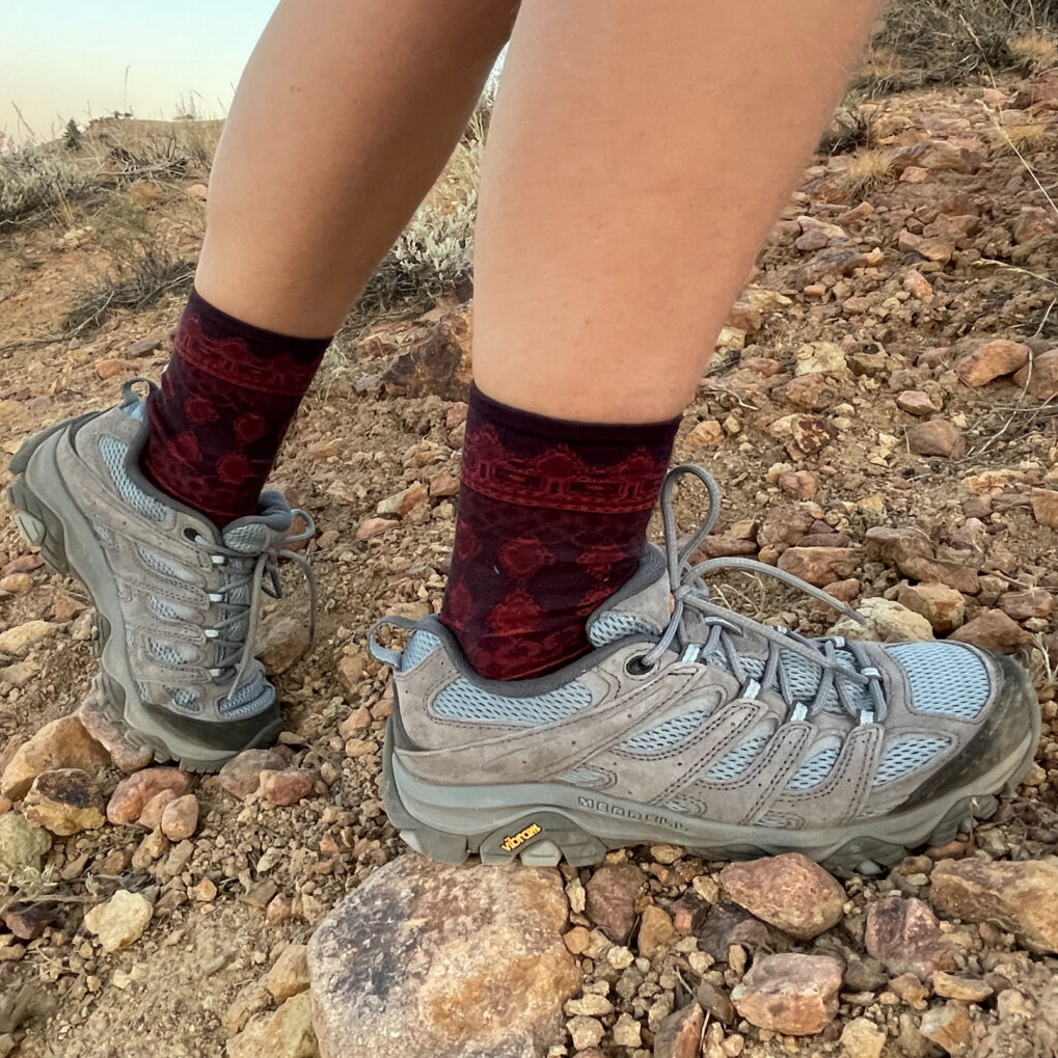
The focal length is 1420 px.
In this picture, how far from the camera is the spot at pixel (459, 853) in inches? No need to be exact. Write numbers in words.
Twenty-six inches.
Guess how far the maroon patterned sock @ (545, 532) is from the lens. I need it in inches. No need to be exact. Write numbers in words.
Twenty-four inches.
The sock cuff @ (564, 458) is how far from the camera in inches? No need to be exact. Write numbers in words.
Twenty-three inches.
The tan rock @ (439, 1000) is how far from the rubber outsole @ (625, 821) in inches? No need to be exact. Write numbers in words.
Five inches.
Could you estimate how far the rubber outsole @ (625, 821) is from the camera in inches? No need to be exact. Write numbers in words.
Twenty-five inches.
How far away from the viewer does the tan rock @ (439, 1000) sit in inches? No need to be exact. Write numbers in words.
Twenty-three inches.
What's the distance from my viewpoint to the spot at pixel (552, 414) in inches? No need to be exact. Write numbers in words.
Twenty-two inches.
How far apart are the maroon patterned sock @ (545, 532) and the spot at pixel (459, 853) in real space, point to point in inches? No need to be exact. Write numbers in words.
Six inches.
